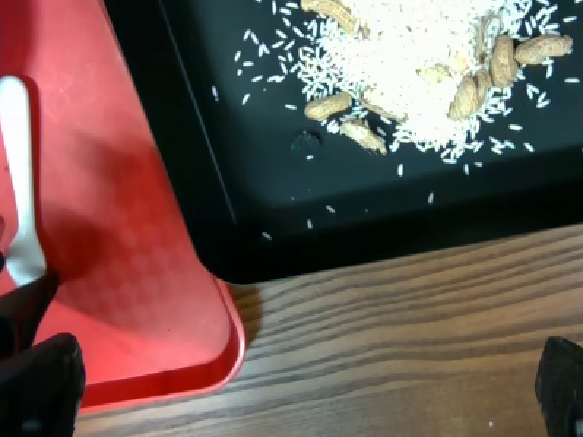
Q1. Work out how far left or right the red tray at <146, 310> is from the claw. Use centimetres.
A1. left by 11.3

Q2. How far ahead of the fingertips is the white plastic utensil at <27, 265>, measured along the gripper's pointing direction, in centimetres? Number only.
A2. 20.1

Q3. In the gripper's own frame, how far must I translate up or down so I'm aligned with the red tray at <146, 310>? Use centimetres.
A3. down by 14.3

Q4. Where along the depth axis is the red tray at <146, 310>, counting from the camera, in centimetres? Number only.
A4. 32.5

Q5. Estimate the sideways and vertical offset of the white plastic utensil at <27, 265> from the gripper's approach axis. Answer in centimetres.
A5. left by 19.8, then down by 11.6

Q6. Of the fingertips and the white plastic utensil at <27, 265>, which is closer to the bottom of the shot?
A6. the fingertips

